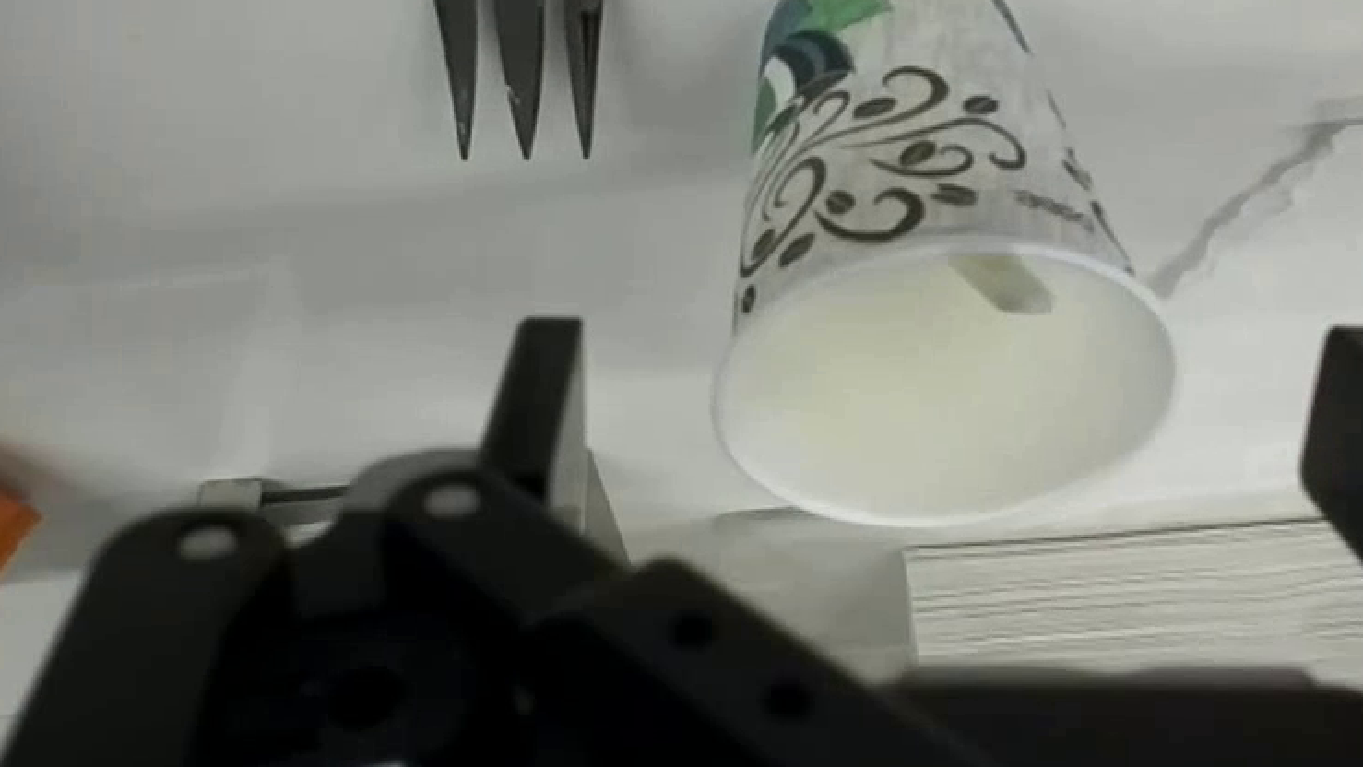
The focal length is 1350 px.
Operator: The paper cup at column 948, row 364 lands on which side, left or right, if the image is flipped side-to-side?
Robot: Left.
Operator: If the gripper is at the image centre, which way, left or right, must it move in the image to get away from the paper cup?
Robot: Left.
